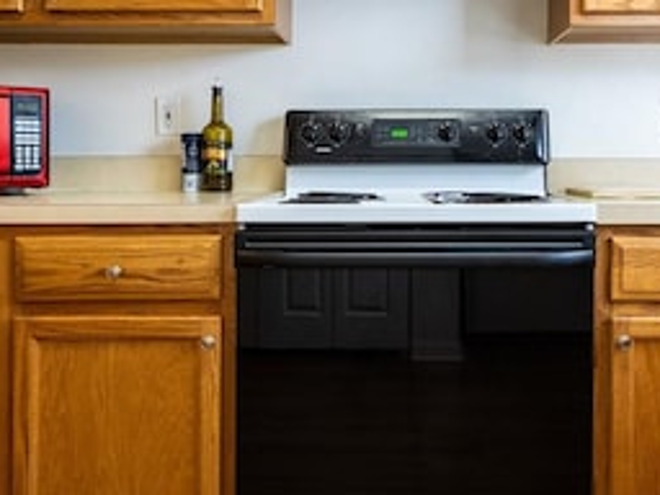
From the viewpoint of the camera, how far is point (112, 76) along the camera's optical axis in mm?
2329

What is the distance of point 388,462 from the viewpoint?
1738 mm

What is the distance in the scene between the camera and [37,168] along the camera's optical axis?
82.9 inches

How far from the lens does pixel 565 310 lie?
1.66 m

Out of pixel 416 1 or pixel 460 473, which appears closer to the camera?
pixel 460 473

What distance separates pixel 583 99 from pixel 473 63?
12.3 inches

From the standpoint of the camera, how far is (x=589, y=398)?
168 centimetres

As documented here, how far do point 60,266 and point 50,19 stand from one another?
0.63m

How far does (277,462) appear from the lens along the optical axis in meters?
1.75

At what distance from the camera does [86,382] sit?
5.80 ft

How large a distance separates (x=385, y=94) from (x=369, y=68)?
8cm

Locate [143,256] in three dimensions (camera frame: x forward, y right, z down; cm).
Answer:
(174, -36, 1)

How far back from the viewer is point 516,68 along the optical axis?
223 centimetres

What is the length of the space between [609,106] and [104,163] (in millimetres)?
1358

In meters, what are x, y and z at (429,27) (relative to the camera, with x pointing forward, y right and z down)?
(2.24, 0.27, -0.59)

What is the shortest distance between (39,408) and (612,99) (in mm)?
1560

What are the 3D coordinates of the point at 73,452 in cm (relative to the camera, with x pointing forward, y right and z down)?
(178, -49, 40)

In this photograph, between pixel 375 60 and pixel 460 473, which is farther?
pixel 375 60

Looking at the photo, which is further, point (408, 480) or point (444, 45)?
point (444, 45)

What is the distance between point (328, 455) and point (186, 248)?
0.49 m

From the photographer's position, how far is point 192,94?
7.58 feet
